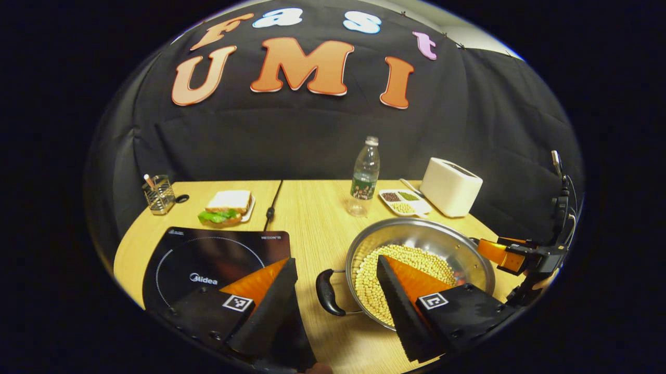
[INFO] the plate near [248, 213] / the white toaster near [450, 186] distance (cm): 63.1
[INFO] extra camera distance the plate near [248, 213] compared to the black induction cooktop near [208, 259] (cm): 19.9
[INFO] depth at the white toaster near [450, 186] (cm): 46.7
